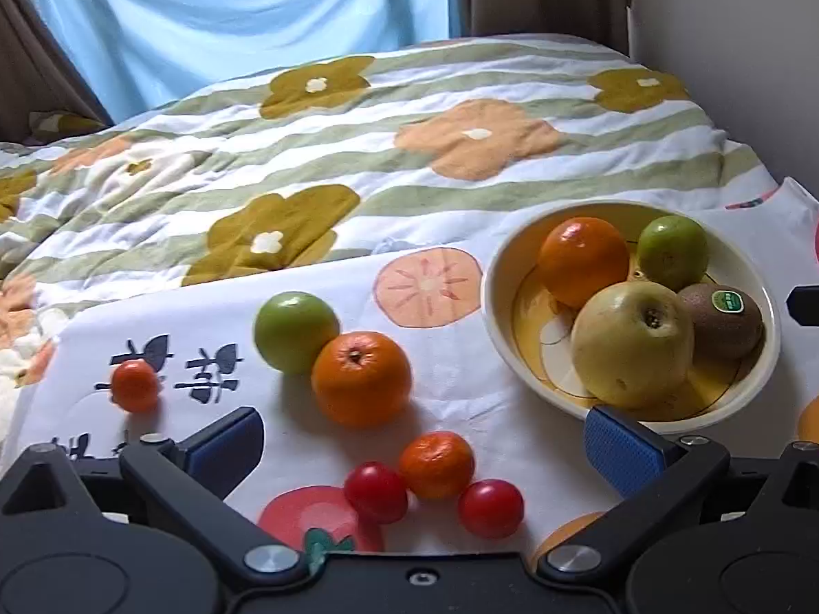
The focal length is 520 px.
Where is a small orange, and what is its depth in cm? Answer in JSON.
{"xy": [582, 257], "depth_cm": 31.2}
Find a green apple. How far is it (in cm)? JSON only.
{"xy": [632, 335], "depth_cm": 24.8}
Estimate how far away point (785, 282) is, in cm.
33.8
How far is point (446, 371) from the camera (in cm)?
32.4
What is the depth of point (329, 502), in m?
0.269
